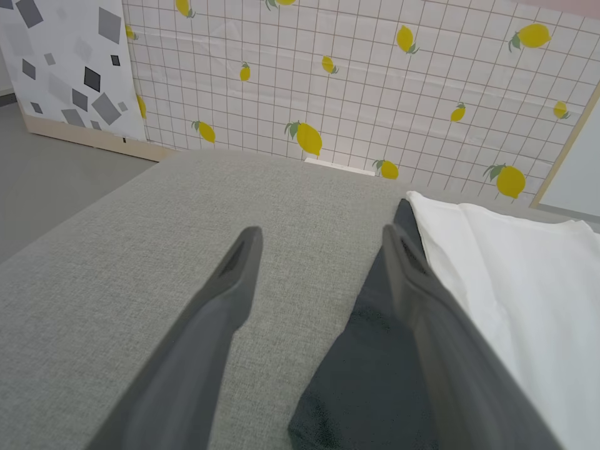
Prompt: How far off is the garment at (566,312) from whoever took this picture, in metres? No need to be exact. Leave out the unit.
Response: 0.23

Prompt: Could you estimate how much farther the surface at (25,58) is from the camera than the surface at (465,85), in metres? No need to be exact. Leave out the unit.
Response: 0.28

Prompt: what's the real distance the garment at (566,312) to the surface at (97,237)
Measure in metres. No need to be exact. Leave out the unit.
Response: 0.40

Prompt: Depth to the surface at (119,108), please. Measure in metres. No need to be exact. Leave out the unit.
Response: 1.03

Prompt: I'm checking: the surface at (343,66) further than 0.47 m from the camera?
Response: yes

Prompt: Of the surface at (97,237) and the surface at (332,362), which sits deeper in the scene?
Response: surface at (97,237)

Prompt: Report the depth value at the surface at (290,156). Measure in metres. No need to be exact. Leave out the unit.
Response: 0.96

